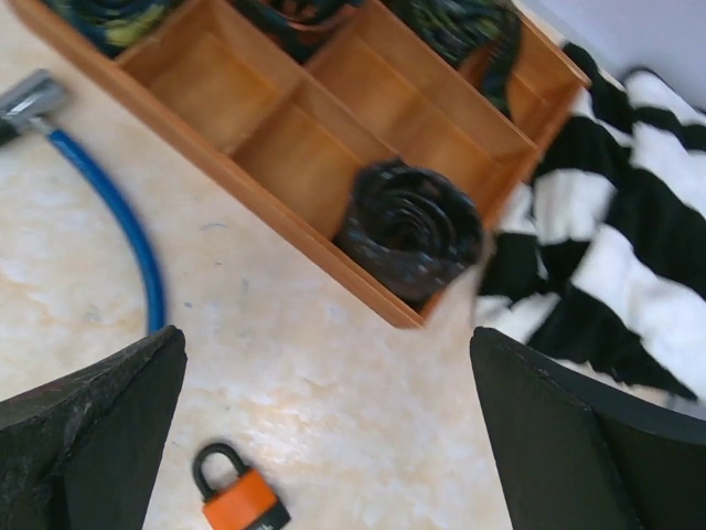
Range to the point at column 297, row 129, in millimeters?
368 mm

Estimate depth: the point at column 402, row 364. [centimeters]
37.2 cm

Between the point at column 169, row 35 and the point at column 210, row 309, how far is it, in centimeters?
18.6 cm

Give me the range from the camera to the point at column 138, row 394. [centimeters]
11.0 cm

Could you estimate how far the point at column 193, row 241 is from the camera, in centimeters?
33.9 cm

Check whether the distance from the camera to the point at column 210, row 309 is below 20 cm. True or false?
false

